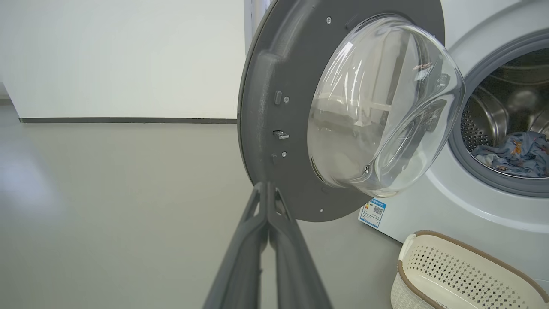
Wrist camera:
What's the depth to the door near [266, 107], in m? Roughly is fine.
0.24 meters
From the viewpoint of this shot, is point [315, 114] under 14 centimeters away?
no
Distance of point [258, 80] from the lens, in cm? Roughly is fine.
24 centimeters
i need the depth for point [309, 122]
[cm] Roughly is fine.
29 centimeters
